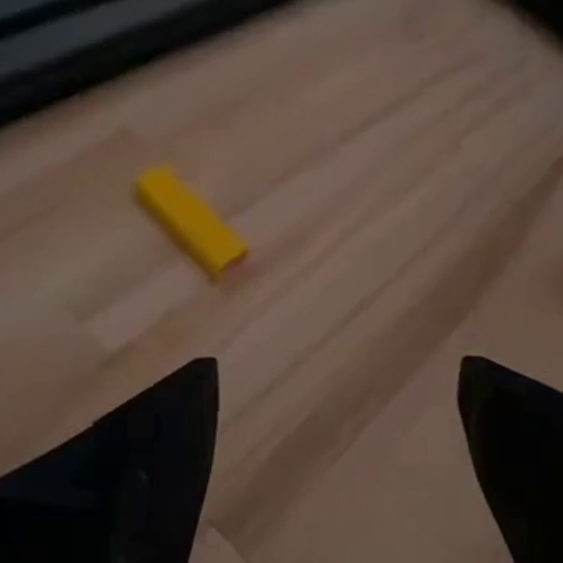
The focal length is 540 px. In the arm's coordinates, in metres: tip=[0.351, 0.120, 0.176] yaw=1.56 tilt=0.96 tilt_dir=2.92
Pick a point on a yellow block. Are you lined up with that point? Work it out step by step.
Yellow block: at (210, 240)
Where the gripper would land if lowered vertically: (208, 527)
Error right in the picture ~ -0.014 m
Error up in the picture ~ 0.148 m
Picture right, in the arm's axes = (cos(yaw), sin(yaw)) = (cos(1.56), sin(1.56)) = (0.011, 1.000)
Picture up, in the arm's axes = (-sin(yaw), cos(yaw)) = (-1.000, 0.011)
Move = error right * picture right + error up * picture up = -0.014 * (0.011, 1.000) + 0.148 * (-1.000, 0.011) = (-0.148, -0.012) m
New position = tip + move = (0.351, 0.120) + (-0.148, -0.012) = (0.203, 0.108) m
Length of the move = sqrt((-0.148)**2 + (-0.012)**2) = 0.148 m
Lined up (within 0.02 m)? 0.148 >= 0.02, so no
